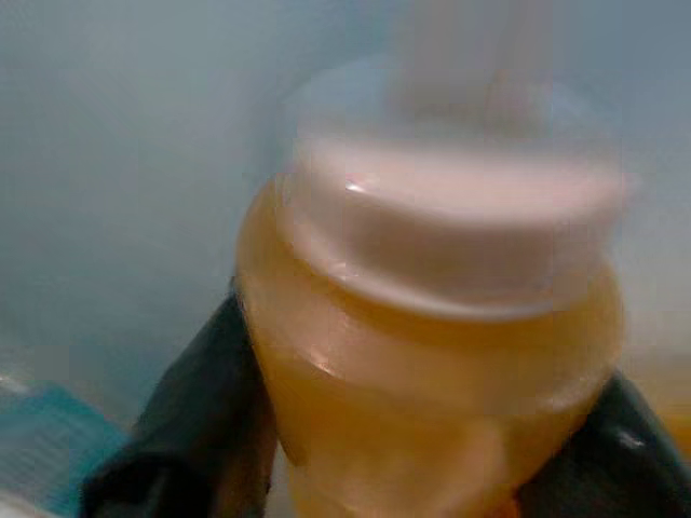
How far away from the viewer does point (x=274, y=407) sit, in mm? 62mm
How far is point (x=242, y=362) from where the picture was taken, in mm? 60mm
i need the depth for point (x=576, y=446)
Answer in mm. 60mm
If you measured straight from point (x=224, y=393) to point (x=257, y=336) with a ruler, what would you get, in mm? 9mm
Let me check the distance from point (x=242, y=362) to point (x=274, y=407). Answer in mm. 9mm
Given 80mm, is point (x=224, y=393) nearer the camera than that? yes
